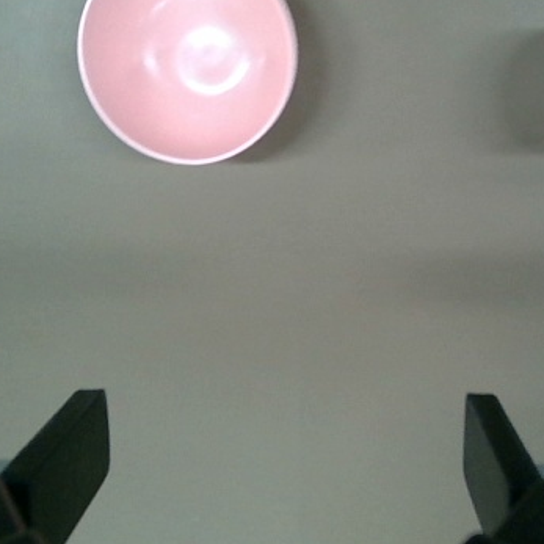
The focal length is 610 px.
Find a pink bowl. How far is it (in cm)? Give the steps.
Position in the image: (188, 43)
Opposite edges: (79, 50), (295, 50)
Span in the image = 295 - 79 = 216 px
True span ≈ 13.6 cm
Distance from the camera = focal length · true span / span in the image = 610 · 13.6 / 216 = 38.4 cm
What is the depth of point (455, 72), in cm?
41.6
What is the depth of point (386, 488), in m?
0.486
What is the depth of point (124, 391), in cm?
48.2
